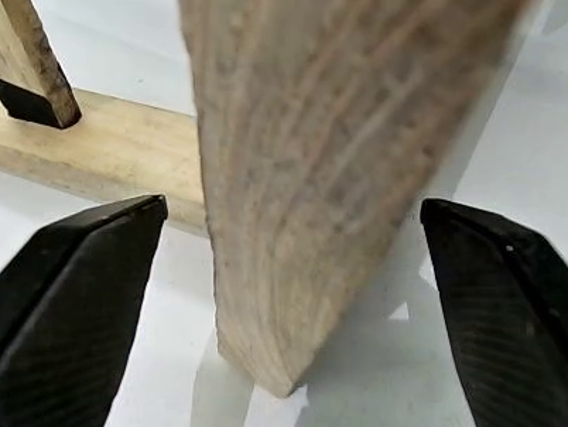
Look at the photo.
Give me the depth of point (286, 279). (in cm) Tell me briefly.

The range from the camera to point (286, 279) is 8.3 cm.

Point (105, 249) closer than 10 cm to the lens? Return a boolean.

true

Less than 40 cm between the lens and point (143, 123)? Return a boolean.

true

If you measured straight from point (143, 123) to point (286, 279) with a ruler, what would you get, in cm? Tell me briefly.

The estimated distance from point (286, 279) to point (143, 123) is 11.2 cm.

